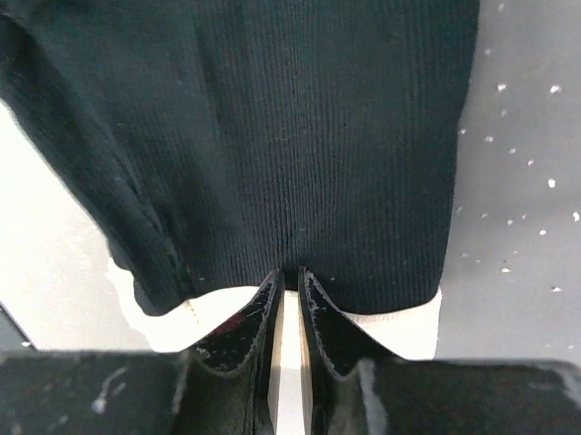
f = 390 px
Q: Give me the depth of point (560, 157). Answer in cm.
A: I'd say 12.3 centimetres.
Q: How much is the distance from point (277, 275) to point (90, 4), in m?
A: They're about 0.099 metres apart.
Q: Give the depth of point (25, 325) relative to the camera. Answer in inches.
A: Depth: 8.7 inches.
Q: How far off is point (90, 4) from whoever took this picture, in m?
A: Estimated at 0.112 metres.
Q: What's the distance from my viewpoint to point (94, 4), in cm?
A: I'd say 11.2 centimetres.
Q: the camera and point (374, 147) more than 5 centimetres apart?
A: yes
